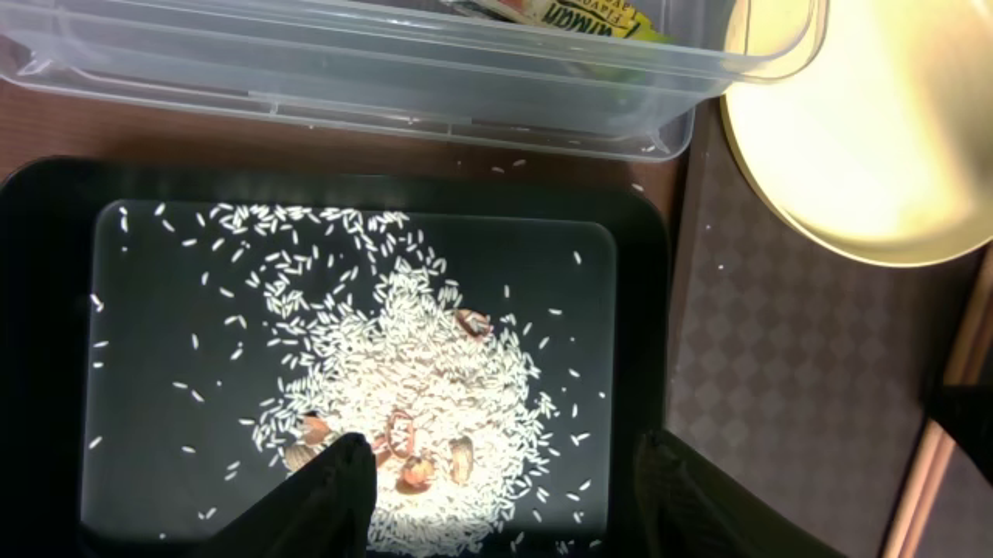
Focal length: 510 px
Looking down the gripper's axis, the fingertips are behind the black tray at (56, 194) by 12.9cm.
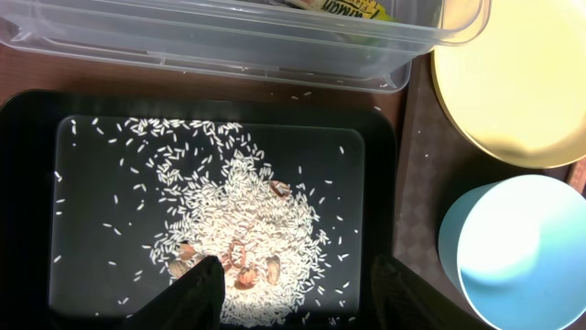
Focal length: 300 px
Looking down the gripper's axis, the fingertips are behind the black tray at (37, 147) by 13.2cm.
